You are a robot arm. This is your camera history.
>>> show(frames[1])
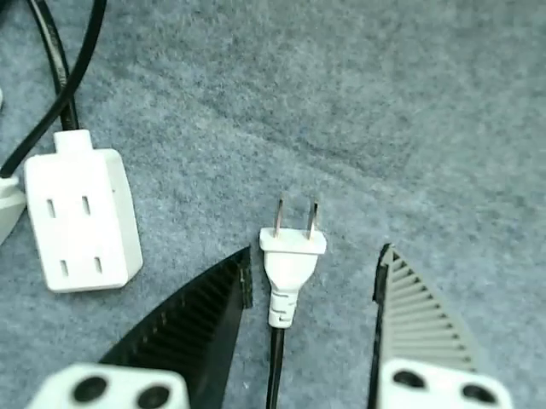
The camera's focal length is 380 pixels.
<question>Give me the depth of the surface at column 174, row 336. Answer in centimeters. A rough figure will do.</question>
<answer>9 cm</answer>
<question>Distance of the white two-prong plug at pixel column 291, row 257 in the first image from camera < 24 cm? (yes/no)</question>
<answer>yes</answer>
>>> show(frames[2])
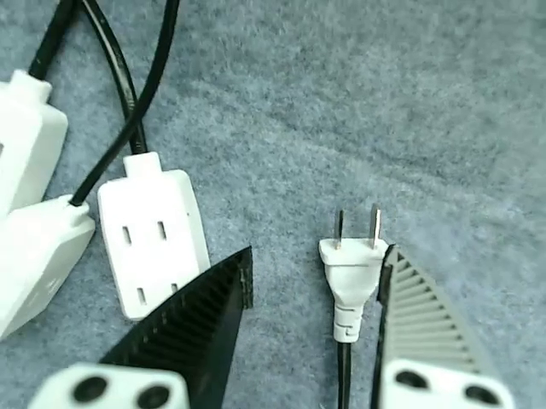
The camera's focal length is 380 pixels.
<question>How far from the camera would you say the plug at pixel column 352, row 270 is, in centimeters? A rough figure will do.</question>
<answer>14 cm</answer>
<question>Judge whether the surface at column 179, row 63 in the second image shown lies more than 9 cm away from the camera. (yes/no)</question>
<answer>yes</answer>
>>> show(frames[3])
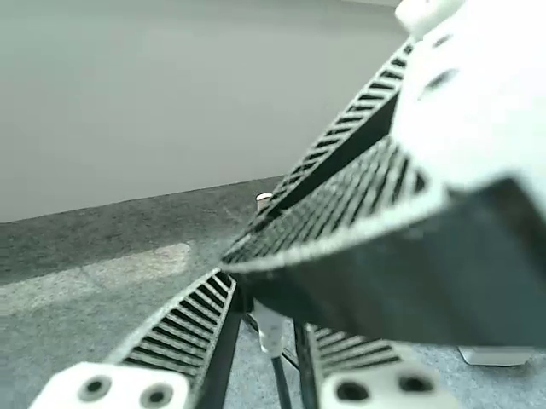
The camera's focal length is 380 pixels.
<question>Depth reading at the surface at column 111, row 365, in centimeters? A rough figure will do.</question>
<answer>8 cm</answer>
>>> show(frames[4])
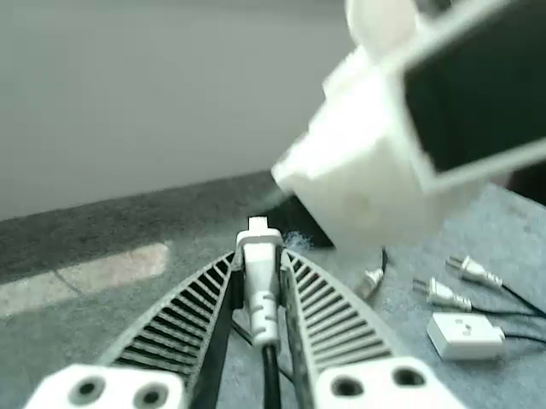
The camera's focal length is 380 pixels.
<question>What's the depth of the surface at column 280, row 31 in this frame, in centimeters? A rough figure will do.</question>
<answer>47 cm</answer>
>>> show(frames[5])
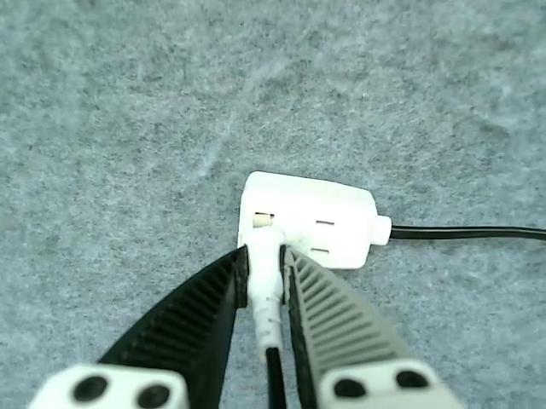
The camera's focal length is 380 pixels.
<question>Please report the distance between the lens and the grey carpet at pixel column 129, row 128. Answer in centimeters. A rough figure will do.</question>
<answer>13 cm</answer>
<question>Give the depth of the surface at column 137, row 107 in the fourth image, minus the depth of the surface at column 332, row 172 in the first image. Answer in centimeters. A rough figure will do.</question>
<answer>28 cm</answer>
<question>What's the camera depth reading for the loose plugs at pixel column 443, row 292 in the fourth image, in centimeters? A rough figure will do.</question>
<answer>37 cm</answer>
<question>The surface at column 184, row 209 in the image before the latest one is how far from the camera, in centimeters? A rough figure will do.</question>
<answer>49 cm</answer>
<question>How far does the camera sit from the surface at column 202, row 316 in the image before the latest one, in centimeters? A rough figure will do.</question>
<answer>10 cm</answer>
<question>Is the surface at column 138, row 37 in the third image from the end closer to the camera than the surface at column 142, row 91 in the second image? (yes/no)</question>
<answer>no</answer>
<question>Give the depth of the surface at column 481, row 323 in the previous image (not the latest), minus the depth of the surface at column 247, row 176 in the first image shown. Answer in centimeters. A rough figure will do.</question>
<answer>18 cm</answer>
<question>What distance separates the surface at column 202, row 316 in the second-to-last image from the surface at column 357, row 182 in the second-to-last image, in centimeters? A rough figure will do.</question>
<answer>6 cm</answer>
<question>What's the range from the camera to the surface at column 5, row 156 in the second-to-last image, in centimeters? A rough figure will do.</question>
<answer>36 cm</answer>
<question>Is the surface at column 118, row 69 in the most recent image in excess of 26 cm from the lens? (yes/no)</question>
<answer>no</answer>
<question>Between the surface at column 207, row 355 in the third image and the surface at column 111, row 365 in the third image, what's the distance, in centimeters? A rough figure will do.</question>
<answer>2 cm</answer>
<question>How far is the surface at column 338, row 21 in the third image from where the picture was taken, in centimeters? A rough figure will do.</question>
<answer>50 cm</answer>
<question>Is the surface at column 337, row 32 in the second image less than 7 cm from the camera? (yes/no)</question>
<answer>no</answer>
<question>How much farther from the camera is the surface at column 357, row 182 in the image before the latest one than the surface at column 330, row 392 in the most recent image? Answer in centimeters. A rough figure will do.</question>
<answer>5 cm</answer>
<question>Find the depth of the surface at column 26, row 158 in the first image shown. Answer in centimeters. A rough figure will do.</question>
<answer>14 cm</answer>
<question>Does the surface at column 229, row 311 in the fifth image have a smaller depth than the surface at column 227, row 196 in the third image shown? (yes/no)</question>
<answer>yes</answer>
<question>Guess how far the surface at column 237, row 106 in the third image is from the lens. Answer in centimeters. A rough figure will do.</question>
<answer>48 cm</answer>
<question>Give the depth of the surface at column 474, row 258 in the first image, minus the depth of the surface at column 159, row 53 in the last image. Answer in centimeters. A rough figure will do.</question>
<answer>3 cm</answer>
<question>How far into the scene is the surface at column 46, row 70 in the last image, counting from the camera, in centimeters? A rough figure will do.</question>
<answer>12 cm</answer>
